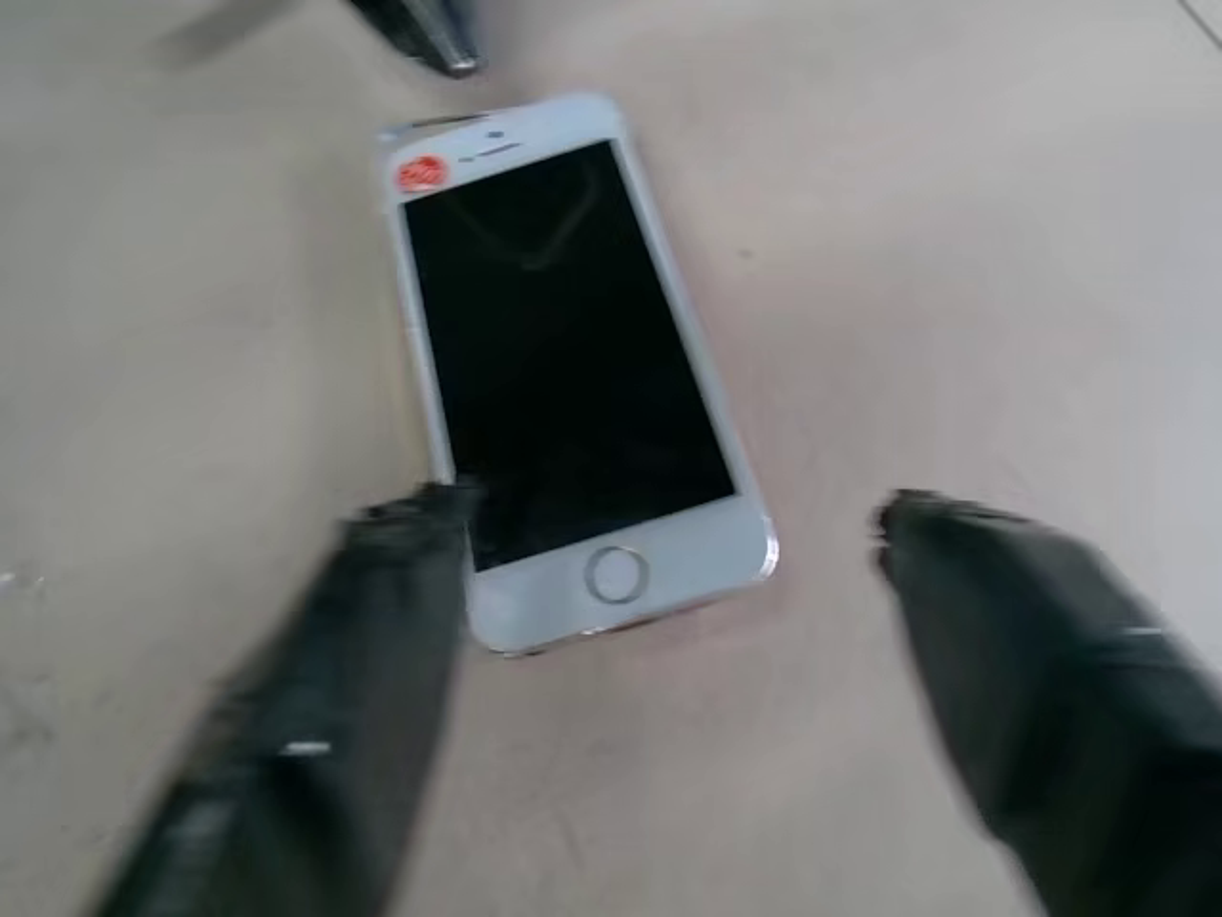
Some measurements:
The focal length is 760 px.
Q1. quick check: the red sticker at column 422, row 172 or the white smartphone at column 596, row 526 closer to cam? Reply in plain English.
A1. The white smartphone is closest.

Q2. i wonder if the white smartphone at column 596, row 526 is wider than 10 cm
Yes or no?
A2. no

